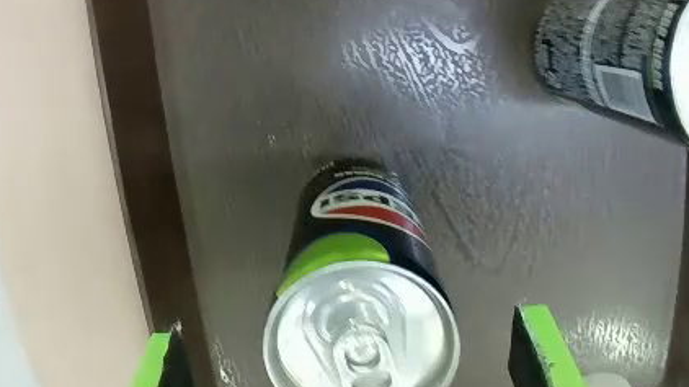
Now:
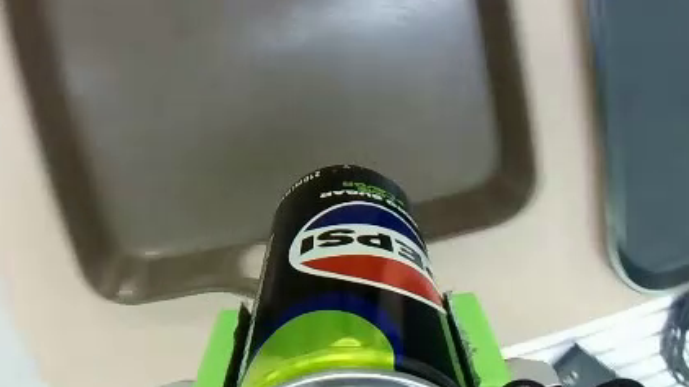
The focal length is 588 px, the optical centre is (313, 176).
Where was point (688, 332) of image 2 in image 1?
out of view
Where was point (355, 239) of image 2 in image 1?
moved
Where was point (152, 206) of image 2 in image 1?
out of view
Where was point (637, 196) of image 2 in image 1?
out of view
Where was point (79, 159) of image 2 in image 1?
[202, 360]
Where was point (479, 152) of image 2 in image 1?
[646, 381]
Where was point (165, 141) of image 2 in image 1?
hidden
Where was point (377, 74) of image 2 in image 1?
[576, 305]
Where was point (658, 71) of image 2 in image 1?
out of view
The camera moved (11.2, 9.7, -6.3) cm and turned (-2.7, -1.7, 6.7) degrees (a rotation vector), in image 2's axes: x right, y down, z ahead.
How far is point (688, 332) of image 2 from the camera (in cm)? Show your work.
Same point in image 1: out of view, so can't triangulate
Depth by eye ~ 55.0 cm
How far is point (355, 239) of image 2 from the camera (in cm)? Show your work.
Same point in image 1: it moved, so can't triangulate
Depth by eye ~ 14.1 cm
